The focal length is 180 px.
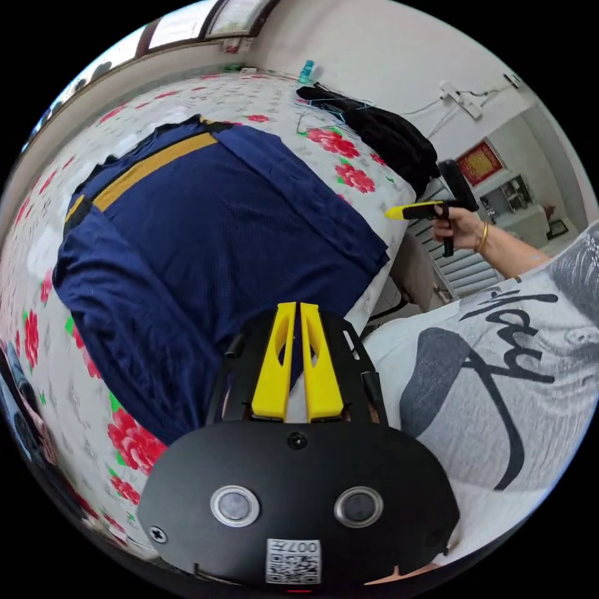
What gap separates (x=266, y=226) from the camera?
0.290 meters

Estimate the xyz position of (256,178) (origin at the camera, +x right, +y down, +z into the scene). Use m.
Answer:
(-0.097, -0.267, 0.309)

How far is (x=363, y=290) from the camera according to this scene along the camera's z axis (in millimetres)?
332

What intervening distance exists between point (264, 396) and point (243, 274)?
0.226m

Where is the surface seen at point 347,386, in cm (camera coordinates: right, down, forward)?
(1.9, 3.5, 7.0)

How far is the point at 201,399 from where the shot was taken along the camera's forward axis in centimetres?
20.1

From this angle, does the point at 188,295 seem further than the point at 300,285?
No

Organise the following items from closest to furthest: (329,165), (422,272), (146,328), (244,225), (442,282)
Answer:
(146,328) → (244,225) → (329,165) → (422,272) → (442,282)

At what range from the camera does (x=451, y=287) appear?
1.566m

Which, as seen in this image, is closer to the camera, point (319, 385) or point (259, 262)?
point (319, 385)

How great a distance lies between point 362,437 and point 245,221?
1.051 feet

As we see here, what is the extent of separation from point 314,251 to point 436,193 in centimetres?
160.8

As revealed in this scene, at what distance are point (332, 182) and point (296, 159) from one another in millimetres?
112

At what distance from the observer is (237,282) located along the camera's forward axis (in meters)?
0.255

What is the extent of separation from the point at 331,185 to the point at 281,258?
27.0 cm

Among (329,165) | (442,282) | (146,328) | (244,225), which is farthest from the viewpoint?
(442,282)

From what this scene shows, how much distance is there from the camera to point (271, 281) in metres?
0.272

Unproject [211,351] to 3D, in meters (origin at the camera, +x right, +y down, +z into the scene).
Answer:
(-0.128, 0.066, 0.222)

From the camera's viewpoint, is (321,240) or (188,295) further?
(321,240)

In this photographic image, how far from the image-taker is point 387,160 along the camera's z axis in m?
0.535

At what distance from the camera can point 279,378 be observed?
72mm

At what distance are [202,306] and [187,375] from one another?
0.337ft

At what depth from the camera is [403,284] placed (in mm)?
823
